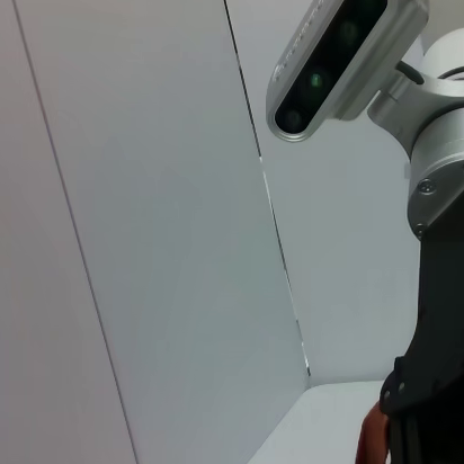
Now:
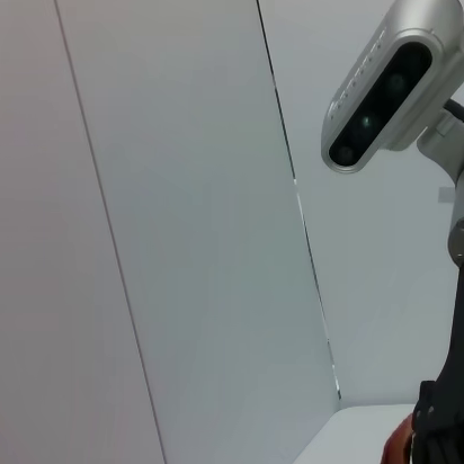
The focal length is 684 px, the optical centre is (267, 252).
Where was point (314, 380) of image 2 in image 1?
[284, 359]
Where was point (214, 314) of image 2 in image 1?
[180, 296]
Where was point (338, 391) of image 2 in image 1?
[307, 368]
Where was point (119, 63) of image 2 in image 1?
[73, 38]
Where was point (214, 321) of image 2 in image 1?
[180, 303]
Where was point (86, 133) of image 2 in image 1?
[39, 111]
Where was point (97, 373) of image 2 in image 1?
[59, 360]
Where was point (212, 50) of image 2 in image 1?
[171, 23]
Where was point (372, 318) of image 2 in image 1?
[341, 295]
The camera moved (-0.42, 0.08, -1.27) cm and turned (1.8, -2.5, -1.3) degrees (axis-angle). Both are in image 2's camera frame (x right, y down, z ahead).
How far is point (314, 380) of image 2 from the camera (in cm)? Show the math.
Same point in image 1: (284, 359)
Lens distortion: small
Without the rotation = (284, 359) rotated by (-1.8, 2.5, 1.3) degrees = (311, 382)
Parallax in x = 311 - 314 = -3 px, too small to triangulate
Depth ≈ 90.8 cm
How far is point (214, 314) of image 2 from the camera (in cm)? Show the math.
Same point in image 1: (180, 296)
Lens distortion: small
Without the rotation = (180, 296) rotated by (-1.8, 2.5, 1.3) degrees = (209, 316)
Parallax in x = 209 - 214 = -5 px, too small to triangulate
Depth ≈ 72.0 cm
